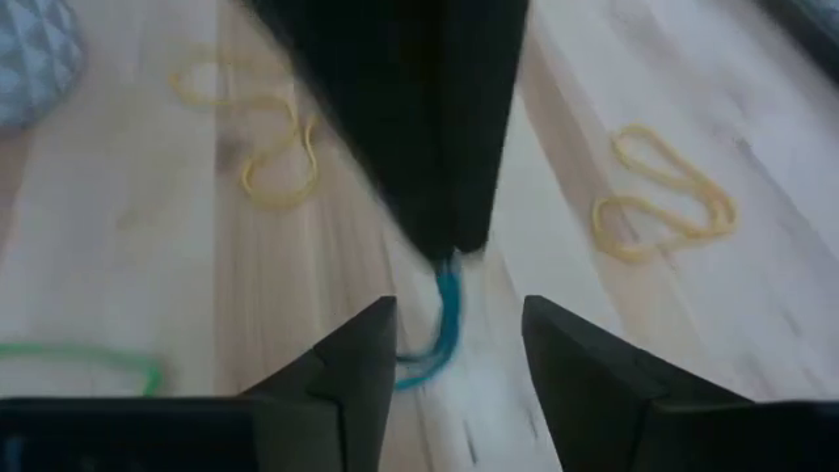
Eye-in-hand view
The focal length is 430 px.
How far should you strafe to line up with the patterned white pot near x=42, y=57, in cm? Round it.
Relative to the jaws, the side-to-side position of the patterned white pot near x=42, y=57 is 20 centimetres to the left.
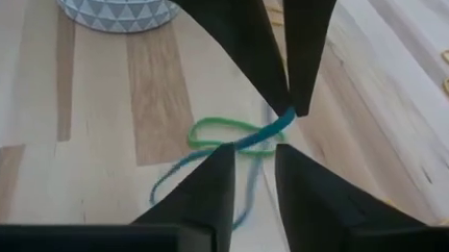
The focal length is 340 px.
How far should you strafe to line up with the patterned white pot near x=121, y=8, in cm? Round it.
Relative to the jaws, the side-to-side position of the patterned white pot near x=121, y=8 is 10 centimetres to the left.
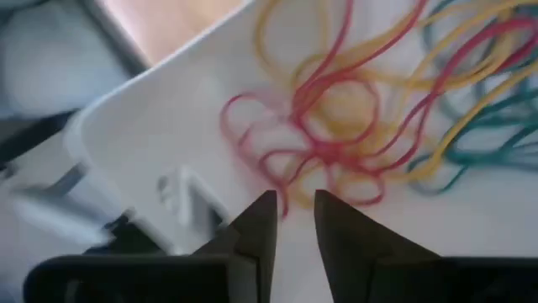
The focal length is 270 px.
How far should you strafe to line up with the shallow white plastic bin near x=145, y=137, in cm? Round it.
Relative to the jaws, the side-to-side position of the shallow white plastic bin near x=145, y=137 is 7 centimetres to the left.
